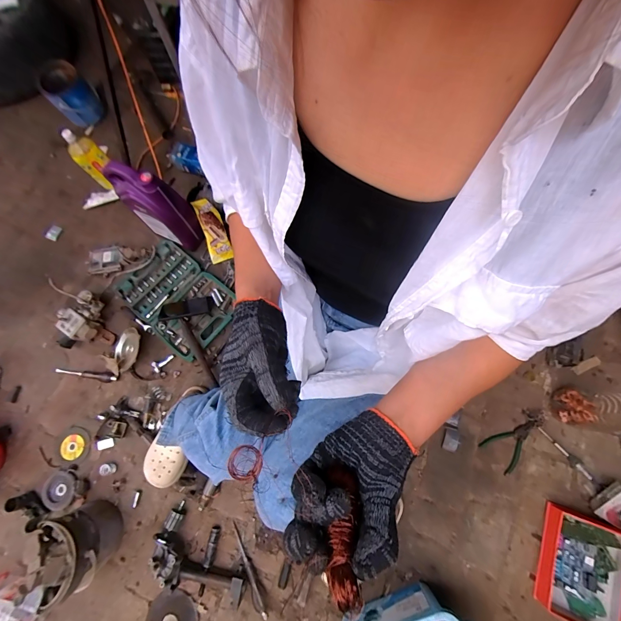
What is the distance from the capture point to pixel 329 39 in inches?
6.41

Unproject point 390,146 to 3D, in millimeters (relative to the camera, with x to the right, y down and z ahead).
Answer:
(50, -104, 184)

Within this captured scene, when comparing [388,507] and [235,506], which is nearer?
[388,507]

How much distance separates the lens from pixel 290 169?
23.7 cm

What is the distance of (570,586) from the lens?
628 mm

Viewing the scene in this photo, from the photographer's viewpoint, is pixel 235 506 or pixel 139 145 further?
pixel 139 145

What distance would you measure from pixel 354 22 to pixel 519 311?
0.207 metres

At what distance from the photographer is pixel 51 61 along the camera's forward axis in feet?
3.828

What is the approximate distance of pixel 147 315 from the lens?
2.985ft

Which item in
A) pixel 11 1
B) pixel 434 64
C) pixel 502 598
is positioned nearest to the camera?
pixel 434 64

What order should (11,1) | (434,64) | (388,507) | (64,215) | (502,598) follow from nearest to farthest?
(434,64) < (388,507) < (502,598) < (64,215) < (11,1)

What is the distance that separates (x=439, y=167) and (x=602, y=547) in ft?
3.104

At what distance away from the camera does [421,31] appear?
0.139 metres

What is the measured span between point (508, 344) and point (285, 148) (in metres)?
0.295

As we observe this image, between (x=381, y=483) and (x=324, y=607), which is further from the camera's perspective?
(x=324, y=607)

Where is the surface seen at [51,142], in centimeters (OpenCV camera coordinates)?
(-102.5, -66.5, 115.7)

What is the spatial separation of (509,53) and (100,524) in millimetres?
1022

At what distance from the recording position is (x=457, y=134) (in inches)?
6.32

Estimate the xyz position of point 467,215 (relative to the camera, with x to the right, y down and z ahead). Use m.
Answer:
(0.098, -0.059, 0.183)

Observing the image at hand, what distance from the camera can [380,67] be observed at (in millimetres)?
158

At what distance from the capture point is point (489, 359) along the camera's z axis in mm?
315

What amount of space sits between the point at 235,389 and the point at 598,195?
0.949 feet

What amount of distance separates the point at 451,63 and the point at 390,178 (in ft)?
0.221
